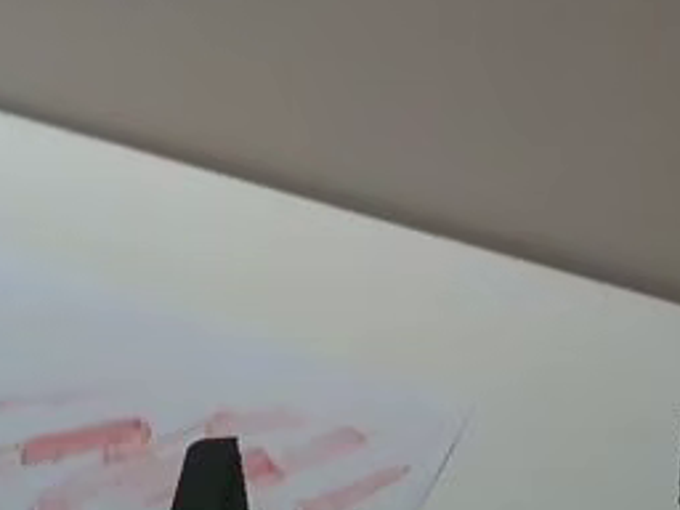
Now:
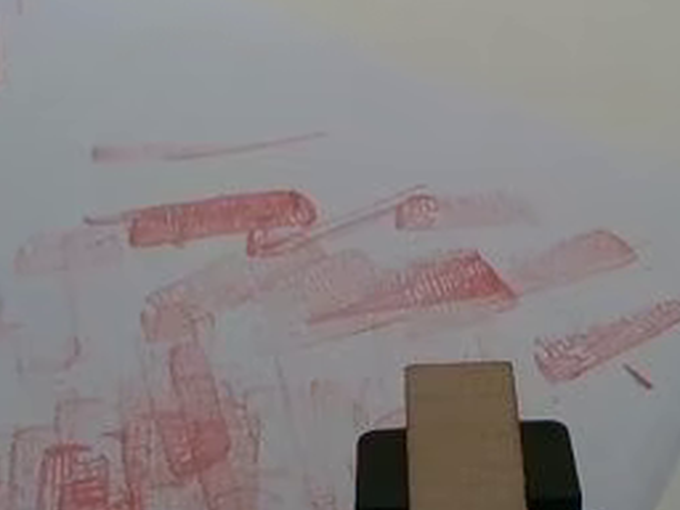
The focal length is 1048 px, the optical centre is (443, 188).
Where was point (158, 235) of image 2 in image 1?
[41, 456]
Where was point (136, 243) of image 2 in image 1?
[26, 462]
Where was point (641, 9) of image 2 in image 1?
[384, 270]
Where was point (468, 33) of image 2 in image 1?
[261, 297]
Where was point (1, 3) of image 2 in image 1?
out of view
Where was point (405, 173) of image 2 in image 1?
[212, 399]
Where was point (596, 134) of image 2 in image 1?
[346, 361]
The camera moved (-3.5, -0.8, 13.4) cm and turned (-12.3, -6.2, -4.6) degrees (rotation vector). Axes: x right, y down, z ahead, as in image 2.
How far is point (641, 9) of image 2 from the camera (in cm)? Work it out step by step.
Match in image 1: (384, 270)
Lens distortion: small
Without the rotation = (384, 270) rotated by (12.3, 6.2, 4.6) degrees = (501, 44)
Shift in x = 501 - 641 = -140 px
Pixels from centre = 501 - 443 = 58 px
Depth = (focal length * move right - pixels from centre * move ahead) / shift = (1048 * (-3.5) - 58 * 13.4) / (-140) = (-3668 - 777.2) / (-140) = -4445.2 / (-140) = 31.8 cm
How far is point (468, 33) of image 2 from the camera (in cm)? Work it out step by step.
Match in image 1: (261, 297)
Lens distortion: small
Without the rotation = (261, 297) rotated by (12.3, 6.2, 4.6) degrees = (377, 61)
Shift in x = 377 - 468 = -91 px
Pixels from centre = 377 - 443 = -66 px
Depth = (focal length * move right - pixels from centre * move ahead) / shift = (1048 * (-3.5) - (-66) * 13.4) / (-91) = (-3668 - (-884.4)) / (-91) = -2783.6 / (-91) = 30.6 cm
